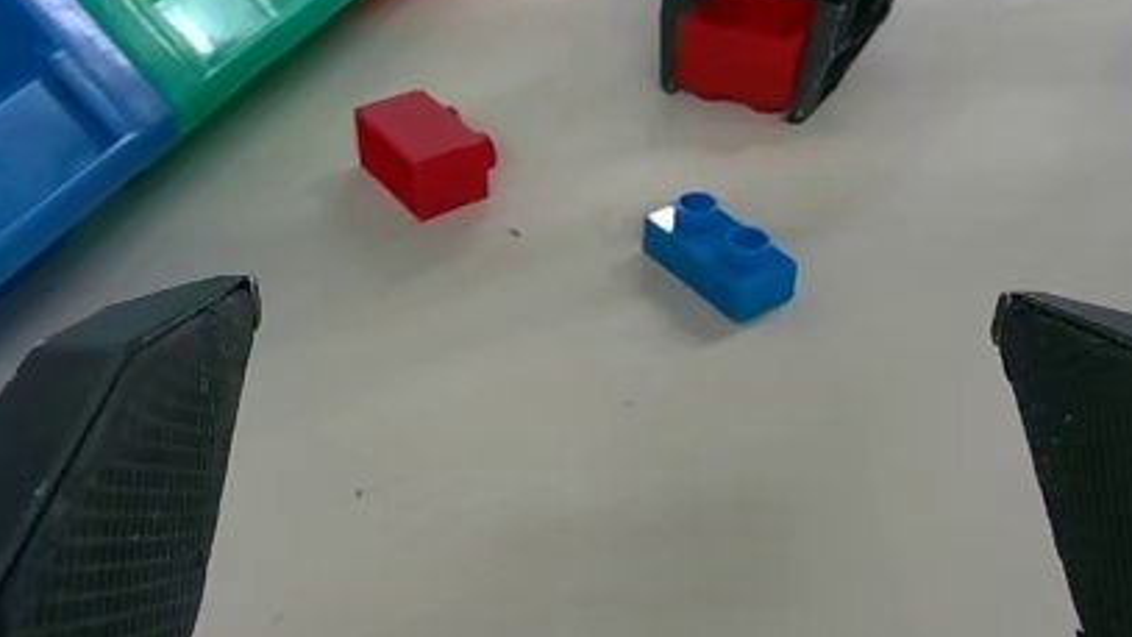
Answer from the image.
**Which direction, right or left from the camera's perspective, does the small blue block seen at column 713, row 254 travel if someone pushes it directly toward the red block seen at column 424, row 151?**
left

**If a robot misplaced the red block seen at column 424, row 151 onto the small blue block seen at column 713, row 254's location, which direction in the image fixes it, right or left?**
left

